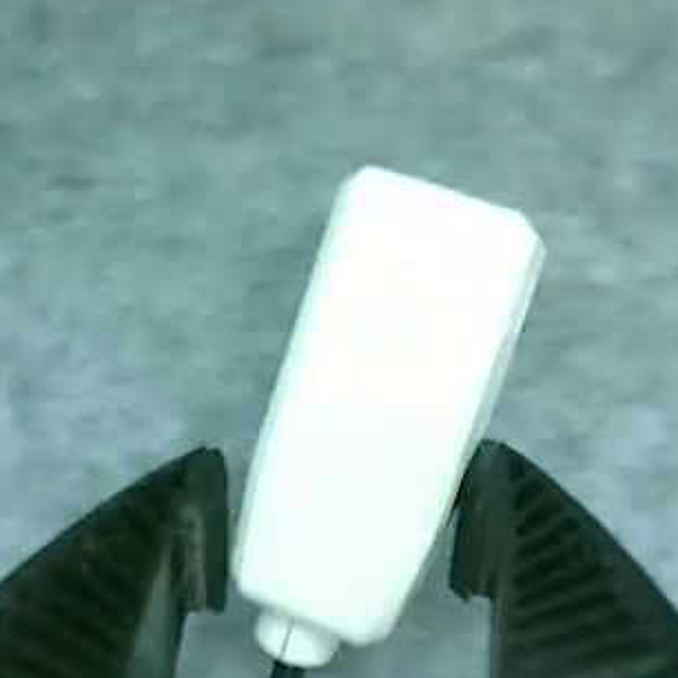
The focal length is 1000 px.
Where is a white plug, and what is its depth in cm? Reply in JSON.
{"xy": [393, 362], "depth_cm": 12.6}
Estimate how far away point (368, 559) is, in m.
0.13
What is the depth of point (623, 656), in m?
0.09
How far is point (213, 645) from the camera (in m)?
0.18
